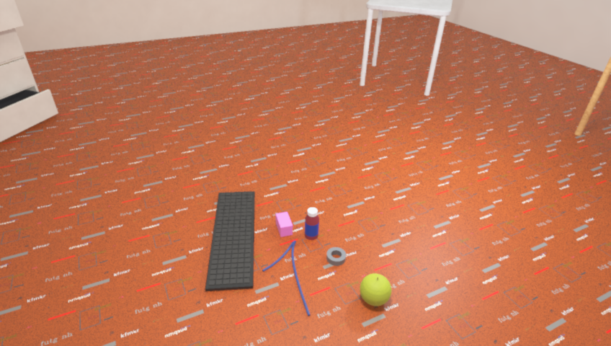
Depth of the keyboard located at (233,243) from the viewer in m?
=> about 1.20 m
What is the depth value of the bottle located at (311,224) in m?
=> about 1.21 m
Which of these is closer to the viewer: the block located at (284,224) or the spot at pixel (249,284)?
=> the spot at pixel (249,284)
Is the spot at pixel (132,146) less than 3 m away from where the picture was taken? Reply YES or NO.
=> YES
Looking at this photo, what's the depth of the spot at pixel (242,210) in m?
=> about 1.33 m
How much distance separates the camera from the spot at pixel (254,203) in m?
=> about 1.38 m
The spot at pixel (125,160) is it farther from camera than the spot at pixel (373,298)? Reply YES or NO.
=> YES
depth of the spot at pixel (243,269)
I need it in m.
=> about 1.11 m
